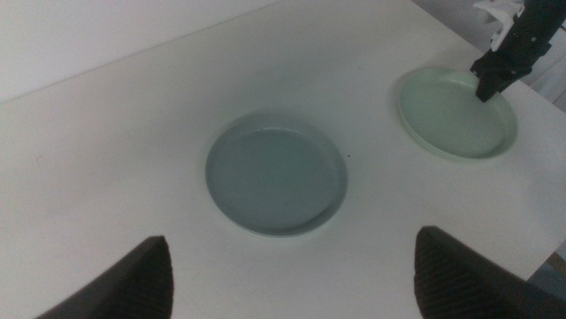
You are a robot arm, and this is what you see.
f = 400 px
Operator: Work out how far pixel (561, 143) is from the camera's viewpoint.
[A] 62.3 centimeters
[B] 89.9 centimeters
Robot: A
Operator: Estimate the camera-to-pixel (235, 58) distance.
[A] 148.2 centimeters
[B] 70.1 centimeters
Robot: B
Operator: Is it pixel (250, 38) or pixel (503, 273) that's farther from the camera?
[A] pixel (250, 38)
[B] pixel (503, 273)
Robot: A
